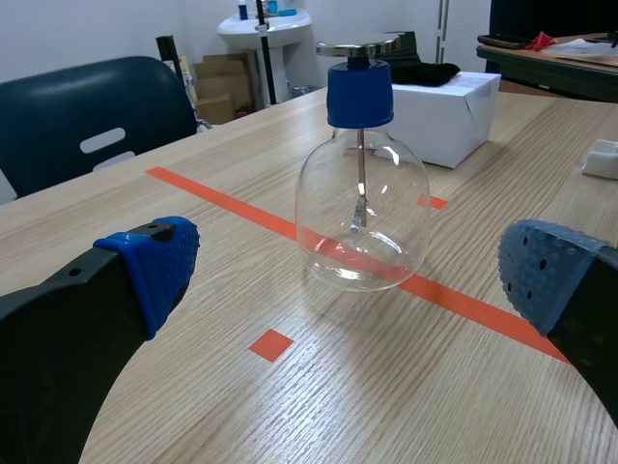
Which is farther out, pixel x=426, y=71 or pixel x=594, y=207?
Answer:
pixel x=426, y=71
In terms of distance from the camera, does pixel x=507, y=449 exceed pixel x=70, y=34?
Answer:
No.
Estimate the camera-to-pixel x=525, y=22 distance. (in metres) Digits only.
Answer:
0.992
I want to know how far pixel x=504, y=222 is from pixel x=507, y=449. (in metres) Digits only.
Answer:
0.203
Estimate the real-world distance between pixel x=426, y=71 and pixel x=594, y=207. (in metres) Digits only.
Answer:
0.222
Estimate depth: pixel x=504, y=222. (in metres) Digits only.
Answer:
0.322
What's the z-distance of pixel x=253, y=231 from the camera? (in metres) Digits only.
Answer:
0.337
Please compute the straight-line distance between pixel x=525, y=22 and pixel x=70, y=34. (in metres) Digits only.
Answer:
2.020
